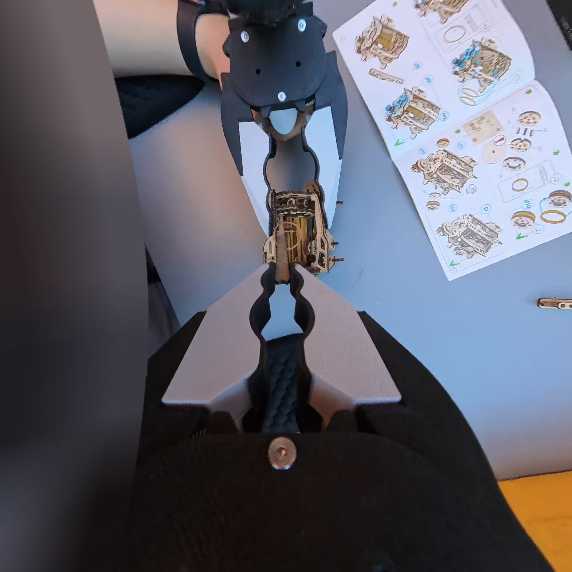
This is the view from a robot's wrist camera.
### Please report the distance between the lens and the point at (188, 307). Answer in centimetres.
About 35.0 cm

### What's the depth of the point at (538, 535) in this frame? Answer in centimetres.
About 22.5 cm

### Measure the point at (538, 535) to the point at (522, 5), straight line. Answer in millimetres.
About 502 mm

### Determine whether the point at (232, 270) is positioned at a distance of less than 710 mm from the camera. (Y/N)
Y

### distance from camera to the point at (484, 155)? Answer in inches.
About 9.7 in

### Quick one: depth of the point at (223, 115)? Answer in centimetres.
About 19.4 cm

